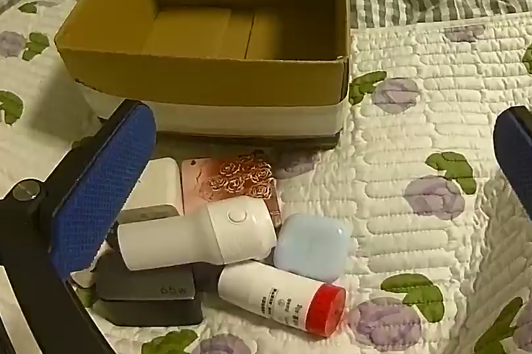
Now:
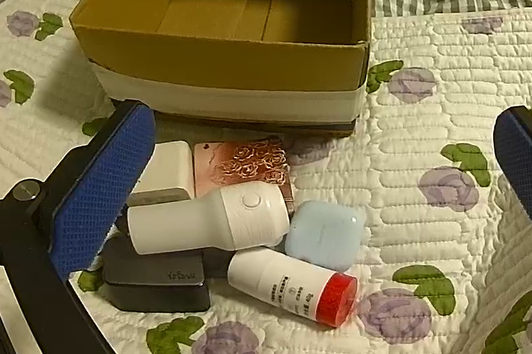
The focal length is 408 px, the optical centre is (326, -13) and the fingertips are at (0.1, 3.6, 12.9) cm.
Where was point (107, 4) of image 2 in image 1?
[91, 24]
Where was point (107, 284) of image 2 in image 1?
[102, 300]
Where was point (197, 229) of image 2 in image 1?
[186, 245]
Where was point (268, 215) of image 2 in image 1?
[255, 230]
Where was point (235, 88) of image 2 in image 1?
[219, 105]
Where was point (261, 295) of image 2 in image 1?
[252, 308]
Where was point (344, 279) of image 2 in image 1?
[332, 289]
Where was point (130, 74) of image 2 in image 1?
[116, 94]
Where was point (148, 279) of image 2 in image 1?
[141, 294]
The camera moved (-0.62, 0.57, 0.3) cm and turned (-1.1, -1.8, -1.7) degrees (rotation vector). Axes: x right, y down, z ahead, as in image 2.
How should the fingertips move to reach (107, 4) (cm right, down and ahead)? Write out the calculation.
Match in image 1: (91, 24)
Lens distortion: too large to triangulate
Estimated depth ≈ 30.6 cm
Right of the camera ≈ -18.4 cm
Down from the camera ≈ 1.4 cm
Offset = (right, down, depth) - fingertips = (-18.4, 1.4, 30.6) - (0.1, 3.6, 12.9) = (-18.5, -2.2, 17.7) cm
If I closed now, would that point be between the fingertips? no
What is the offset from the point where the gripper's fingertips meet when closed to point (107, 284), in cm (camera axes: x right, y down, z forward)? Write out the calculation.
Match in image 1: (102, 300)
Lens distortion: too large to triangulate
Estimated depth ≈ 16.9 cm
Right of the camera ≈ -13.2 cm
Down from the camera ≈ 17.9 cm
Offset = (right, down, depth) - fingertips = (-13.2, 17.9, 16.9) - (0.1, 3.6, 12.9) = (-13.3, 14.3, 4.0) cm
If I closed now, would that point be between the fingertips? no
